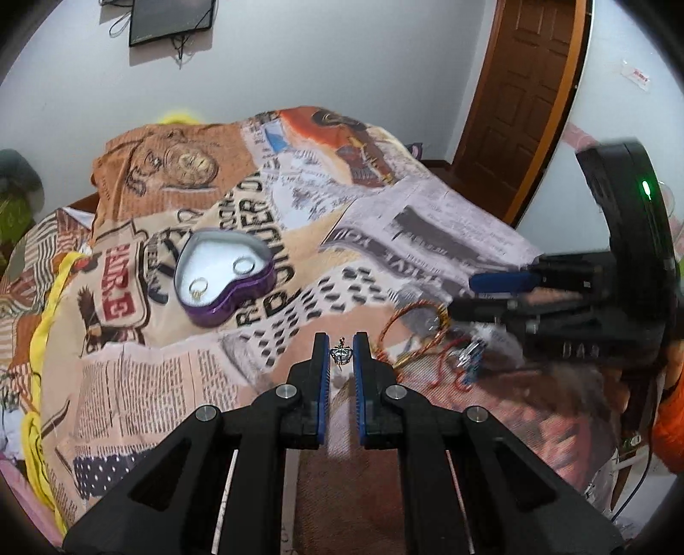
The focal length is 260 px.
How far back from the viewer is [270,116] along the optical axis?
67.2cm

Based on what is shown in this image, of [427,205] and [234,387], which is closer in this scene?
[234,387]

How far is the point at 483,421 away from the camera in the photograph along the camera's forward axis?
6.0cm

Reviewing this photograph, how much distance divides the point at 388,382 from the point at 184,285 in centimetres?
21.0

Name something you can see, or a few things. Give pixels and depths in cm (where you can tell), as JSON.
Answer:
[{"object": "small silver crown-shaped ring", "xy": [341, 352]}, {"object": "bracelet", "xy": [411, 331]}, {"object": "wooden door", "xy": [522, 98], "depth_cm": 117.7}, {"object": "purple heart-shaped tin", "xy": [222, 273], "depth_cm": 22.9}, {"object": "yellow cloth", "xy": [39, 342]}]

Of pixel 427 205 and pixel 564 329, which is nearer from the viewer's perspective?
pixel 564 329

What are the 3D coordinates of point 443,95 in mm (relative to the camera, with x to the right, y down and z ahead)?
(748, -1350, 1528)

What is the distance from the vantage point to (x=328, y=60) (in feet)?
3.497

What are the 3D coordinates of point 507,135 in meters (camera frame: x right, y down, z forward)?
(1.178, -1.002, 1.422)

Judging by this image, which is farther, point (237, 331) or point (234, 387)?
point (237, 331)

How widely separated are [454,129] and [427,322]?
2252 millimetres

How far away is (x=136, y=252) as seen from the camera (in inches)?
9.25

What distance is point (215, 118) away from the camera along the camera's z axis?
1.040m

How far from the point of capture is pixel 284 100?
1150 mm

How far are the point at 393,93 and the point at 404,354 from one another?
1754mm

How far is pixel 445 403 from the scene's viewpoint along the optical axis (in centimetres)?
13.7

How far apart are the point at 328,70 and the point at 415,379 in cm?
153.2

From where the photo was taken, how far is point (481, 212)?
37.2 cm
